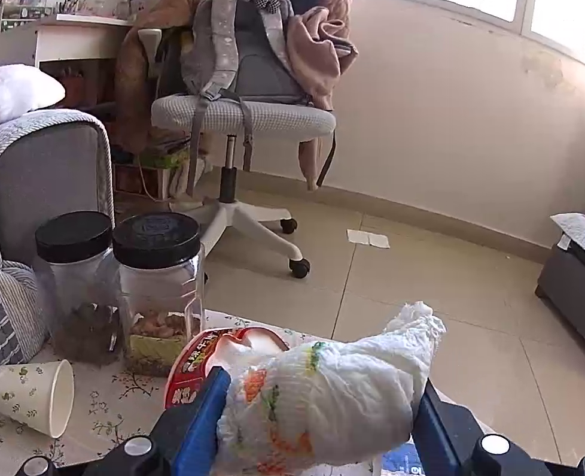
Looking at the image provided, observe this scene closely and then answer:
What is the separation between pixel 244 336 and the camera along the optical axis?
0.997ft

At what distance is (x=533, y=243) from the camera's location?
1567 millimetres

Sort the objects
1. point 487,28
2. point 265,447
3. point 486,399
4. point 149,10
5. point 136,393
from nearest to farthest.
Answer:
point 265,447
point 136,393
point 486,399
point 149,10
point 487,28

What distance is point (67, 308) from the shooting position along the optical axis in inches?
13.51

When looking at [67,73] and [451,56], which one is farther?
[451,56]

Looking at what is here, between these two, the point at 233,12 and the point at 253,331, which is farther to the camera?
the point at 233,12

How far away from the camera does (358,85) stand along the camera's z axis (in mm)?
1559

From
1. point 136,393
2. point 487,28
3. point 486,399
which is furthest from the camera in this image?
point 487,28

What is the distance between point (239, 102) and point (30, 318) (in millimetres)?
658

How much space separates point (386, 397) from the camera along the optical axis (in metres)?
0.087

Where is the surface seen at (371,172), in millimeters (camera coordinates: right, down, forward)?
(364, -311, 1693)

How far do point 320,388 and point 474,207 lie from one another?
1759 millimetres

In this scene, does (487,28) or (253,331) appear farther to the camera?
(487,28)

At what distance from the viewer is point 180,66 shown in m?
0.995

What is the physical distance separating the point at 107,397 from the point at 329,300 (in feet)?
2.516

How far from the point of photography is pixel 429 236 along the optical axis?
1594mm

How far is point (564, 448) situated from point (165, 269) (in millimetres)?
900

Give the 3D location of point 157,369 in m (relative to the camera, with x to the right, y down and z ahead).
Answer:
(-0.151, 0.141, 0.370)

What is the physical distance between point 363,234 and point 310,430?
4.746 ft

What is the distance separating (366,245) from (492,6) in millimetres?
1270

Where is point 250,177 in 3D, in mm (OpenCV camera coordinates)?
(-210, -302, 1815)

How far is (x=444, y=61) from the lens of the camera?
141.1 centimetres

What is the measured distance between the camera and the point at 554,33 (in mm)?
1192
